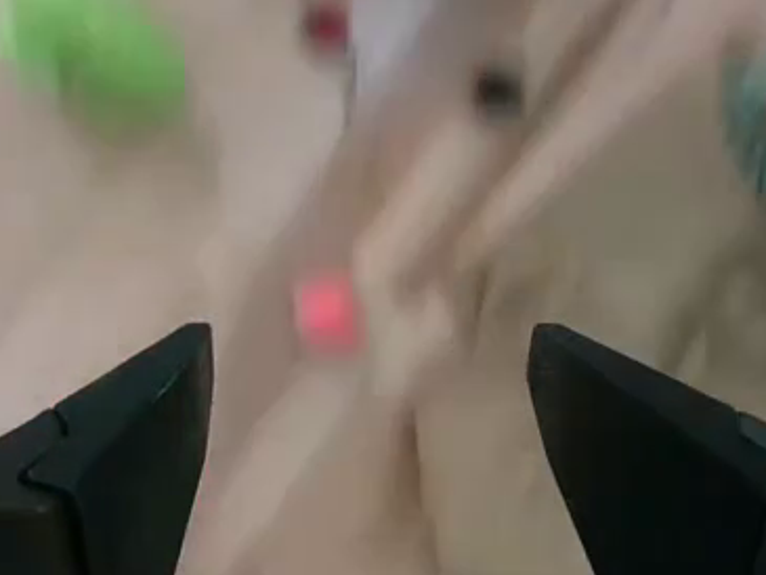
Question: how far do I still have to push forward to be even with the pink ball at pixel 326,294
Measure in mm.
Answer: Around 206 mm

